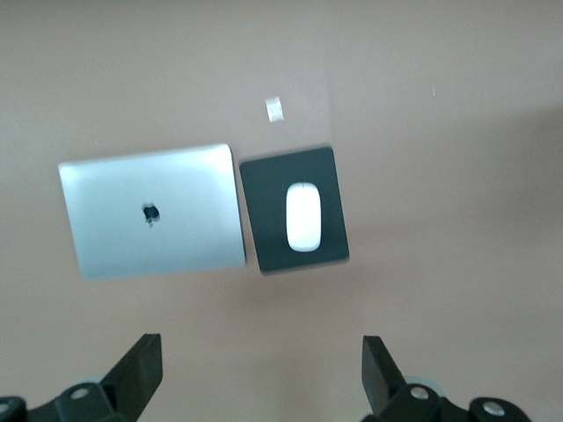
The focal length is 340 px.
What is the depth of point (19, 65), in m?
0.569
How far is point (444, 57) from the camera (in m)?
0.548
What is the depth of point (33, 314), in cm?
64.3
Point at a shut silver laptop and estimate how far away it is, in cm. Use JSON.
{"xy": [150, 211], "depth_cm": 59.3}
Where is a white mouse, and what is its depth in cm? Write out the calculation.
Pixel: (303, 216)
Opposite edges: (303, 183), (303, 251)
Span in the image = 251 - 183 = 68 px
Actual span ~ 12.1 cm
Depth = focal length * actual span / span in the image = 340 * 12.1 / 68 = 60.5 cm
